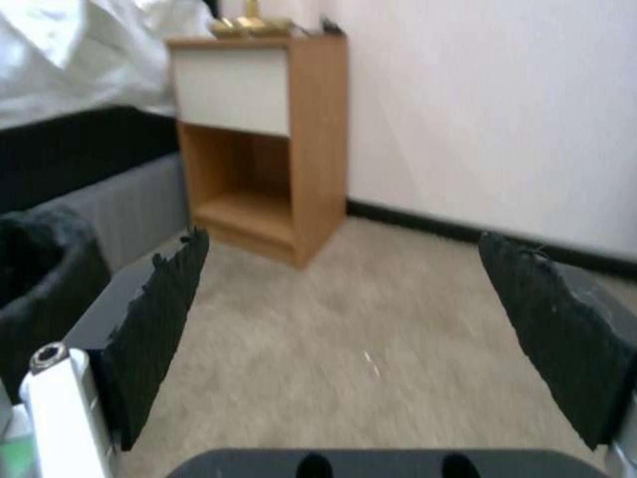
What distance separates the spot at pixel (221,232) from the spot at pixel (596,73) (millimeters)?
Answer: 988 millimeters
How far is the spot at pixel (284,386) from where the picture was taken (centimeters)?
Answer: 59.1 centimeters
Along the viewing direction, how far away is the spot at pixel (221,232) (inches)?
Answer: 38.7 inches
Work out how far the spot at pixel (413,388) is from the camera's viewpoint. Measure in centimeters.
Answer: 57.8 centimeters
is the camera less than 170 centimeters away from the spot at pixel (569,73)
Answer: Yep
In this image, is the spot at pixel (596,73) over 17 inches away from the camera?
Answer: Yep
